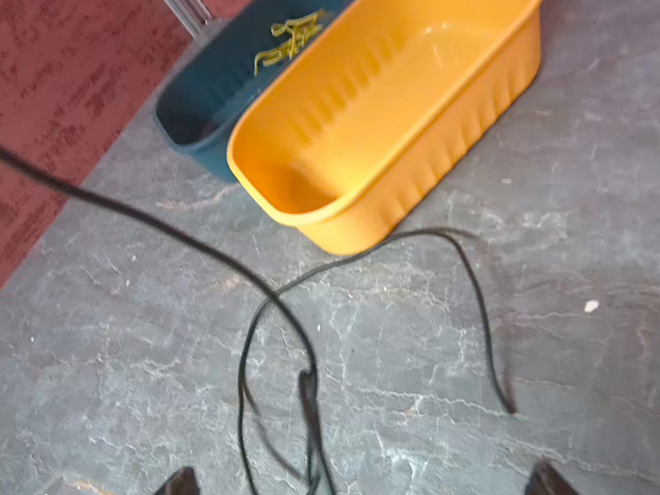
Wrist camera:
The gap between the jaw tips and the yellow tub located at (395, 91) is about 35.0 cm.
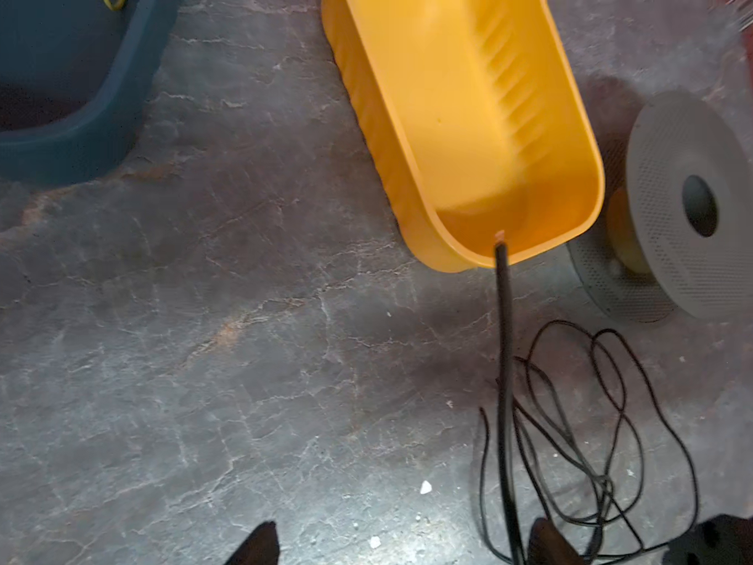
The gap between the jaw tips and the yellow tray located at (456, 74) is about 34.5 cm.
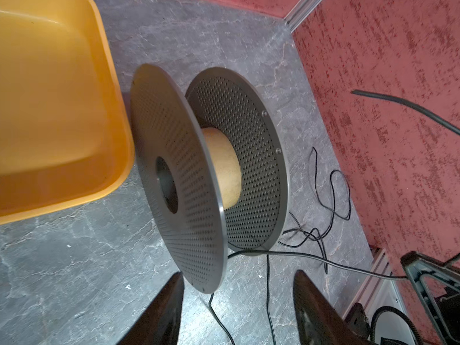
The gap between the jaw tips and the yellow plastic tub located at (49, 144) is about 26.6 cm.
